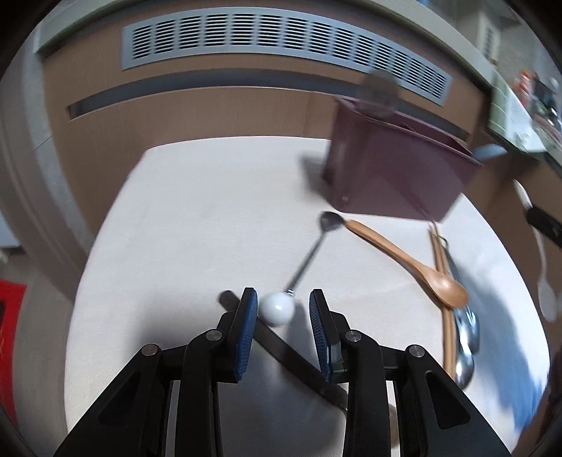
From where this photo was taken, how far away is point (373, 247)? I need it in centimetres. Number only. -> 19.3
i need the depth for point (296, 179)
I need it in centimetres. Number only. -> 25.2
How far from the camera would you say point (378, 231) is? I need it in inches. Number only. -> 8.2
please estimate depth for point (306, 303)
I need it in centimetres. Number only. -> 14.7
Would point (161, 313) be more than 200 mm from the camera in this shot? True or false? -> false
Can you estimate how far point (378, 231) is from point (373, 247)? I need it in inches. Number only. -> 1.0
